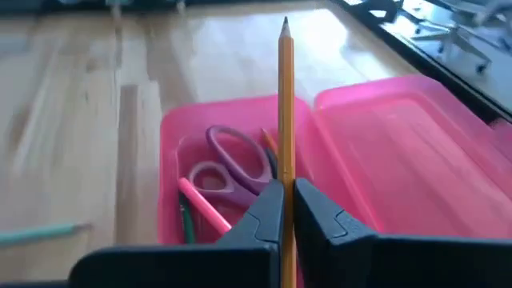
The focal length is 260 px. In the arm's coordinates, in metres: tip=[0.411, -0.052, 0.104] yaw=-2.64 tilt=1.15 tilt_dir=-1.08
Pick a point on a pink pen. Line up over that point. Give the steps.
Pink pen: pixel (203, 203)
Where the gripper would land: (285, 189)
Error right in the image ≈ -0.054 m
Error up in the image ≈ 0.048 m (measured parallel to the ground, though from here the point appears below the landing spot)
Image right, in the arm's axes = (cos(yaw), sin(yaw)) = (cos(-2.64), sin(-2.64)) = (-0.877, -0.481)
Image up, in the arm's axes = (-sin(yaw), cos(yaw)) = (0.481, -0.877)
Move = error right * image right + error up * image up = -0.054 * (-0.877, -0.481) + 0.048 * (0.481, -0.877) = (0.070, -0.016) m
Target = tip + move = (0.411, -0.052) + (0.070, -0.016) = (0.481, -0.068) m
Distance to move = sqrt(0.070^2 + (-0.016)^2) = 0.072 m
Already lined up (within 0.02 m)? 0.072 >= 0.02, so no
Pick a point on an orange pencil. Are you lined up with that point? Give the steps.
Orange pencil: pixel (286, 104)
Where the gripper would land: (285, 189)
Error right in the image ≈ 0.000 m
Error up in the image ≈ 0.026 m
Image right, in the arm's axes = (cos(yaw), sin(yaw)) = (cos(-2.64), sin(-2.64)) = (-0.877, -0.481)
Image up, in the arm's axes = (-sin(yaw), cos(yaw)) = (0.481, -0.877)
Move = error right * image right + error up * image up = 0.000 * (-0.877, -0.481) + 0.026 * (0.481, -0.877) = (0.013, -0.023) m
Target = tip + move = (0.411, -0.052) + (0.013, -0.023) = (0.424, -0.075) m
Distance to move = sqrt(0.013^2 + (-0.023)^2) = 0.026 m
Lined up (within 0.02 m)? 0.026 >= 0.02, so no
